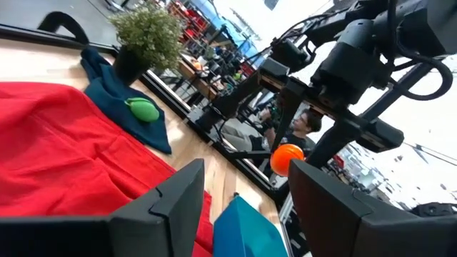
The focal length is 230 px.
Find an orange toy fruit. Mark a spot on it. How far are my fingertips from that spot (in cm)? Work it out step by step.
Where the fingertips would meet: at (251, 171), depth ≈ 11.0 cm
Orange toy fruit: at (288, 153), depth ≈ 26.2 cm
Ahead = object depth − fingertip depth = 26.2 − 11.0 = 15.2 cm
Right of the fingertips ≈ 5.6 cm
Down from the fingertips ≈ 0.6 cm
Straight-line distance = √(ahead² + right² + down²) = √(15.2² + 5.6² + 0.6²) = 16.2 cm
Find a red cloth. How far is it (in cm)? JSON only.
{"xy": [78, 168], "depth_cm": 28.7}
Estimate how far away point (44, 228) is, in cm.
3.5
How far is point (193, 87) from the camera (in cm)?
204.8
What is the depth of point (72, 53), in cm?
53.5
